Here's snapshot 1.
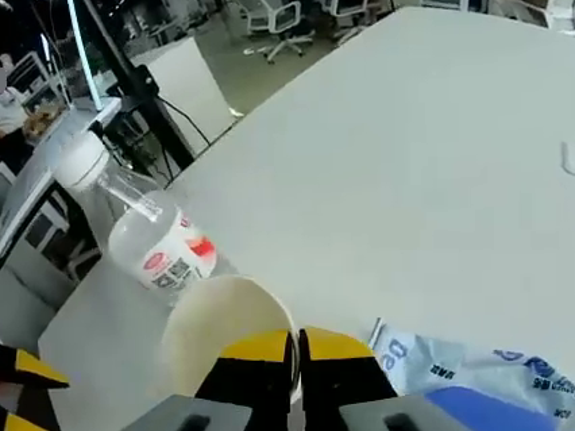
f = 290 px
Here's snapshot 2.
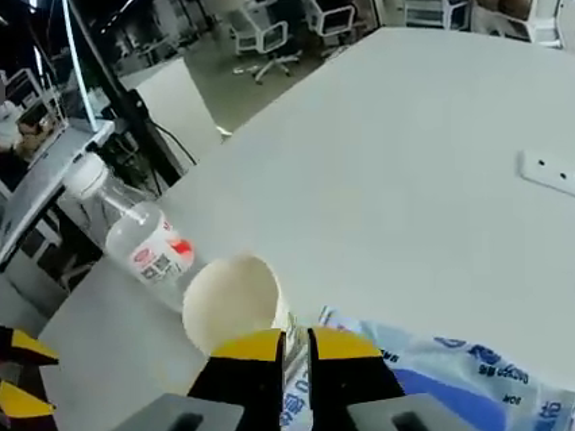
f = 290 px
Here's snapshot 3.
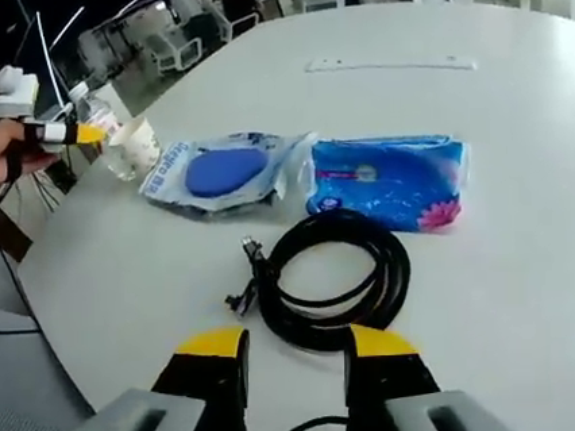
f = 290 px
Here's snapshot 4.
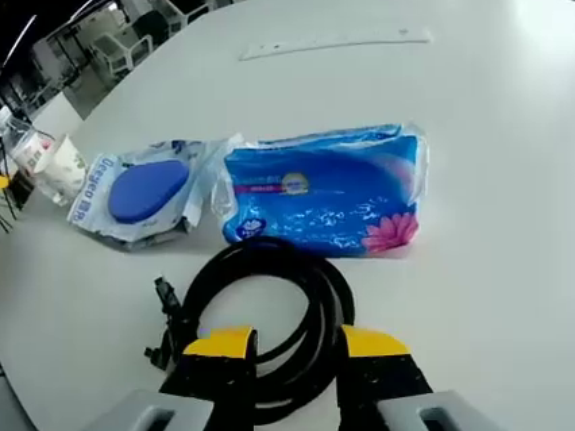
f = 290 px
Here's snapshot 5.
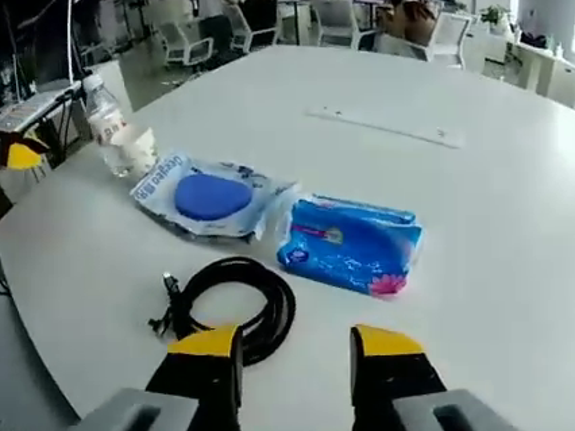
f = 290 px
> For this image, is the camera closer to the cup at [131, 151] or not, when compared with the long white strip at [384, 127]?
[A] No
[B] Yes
B
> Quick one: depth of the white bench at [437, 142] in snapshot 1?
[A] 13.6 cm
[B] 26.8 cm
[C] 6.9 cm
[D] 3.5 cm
B
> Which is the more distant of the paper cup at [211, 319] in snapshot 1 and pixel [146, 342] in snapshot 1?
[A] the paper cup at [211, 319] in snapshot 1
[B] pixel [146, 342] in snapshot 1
B
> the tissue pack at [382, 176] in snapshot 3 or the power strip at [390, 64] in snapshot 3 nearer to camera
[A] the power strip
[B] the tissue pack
B
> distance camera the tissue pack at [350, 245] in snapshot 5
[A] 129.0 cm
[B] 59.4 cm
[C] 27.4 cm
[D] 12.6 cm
C
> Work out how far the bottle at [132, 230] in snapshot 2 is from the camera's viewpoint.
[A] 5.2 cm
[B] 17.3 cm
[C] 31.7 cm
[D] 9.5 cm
B
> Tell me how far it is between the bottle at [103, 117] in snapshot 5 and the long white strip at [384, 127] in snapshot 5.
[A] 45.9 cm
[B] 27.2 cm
A
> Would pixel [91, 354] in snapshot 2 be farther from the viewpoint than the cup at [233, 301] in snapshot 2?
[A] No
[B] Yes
B
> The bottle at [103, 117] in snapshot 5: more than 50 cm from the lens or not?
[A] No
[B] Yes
A
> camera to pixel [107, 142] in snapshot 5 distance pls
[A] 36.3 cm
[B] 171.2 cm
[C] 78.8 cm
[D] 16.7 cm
A
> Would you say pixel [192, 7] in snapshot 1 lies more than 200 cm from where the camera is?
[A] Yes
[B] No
A
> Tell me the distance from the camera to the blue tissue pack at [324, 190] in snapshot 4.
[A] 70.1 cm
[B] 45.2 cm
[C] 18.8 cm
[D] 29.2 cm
C
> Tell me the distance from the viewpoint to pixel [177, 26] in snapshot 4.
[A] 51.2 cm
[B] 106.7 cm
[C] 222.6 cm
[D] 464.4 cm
C
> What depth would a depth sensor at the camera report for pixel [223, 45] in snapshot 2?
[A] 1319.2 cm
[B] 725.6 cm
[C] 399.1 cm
C
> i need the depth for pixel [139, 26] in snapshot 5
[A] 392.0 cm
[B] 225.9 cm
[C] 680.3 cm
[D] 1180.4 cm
A
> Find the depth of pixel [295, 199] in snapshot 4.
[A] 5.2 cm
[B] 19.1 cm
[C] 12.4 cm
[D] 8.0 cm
B
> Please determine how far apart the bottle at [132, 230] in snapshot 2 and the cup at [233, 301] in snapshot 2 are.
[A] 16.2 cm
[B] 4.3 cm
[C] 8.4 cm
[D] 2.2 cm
C
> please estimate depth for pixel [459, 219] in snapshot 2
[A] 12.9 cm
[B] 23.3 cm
B
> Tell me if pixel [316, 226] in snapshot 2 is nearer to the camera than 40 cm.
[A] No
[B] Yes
B
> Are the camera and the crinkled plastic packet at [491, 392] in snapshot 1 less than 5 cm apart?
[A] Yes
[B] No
B
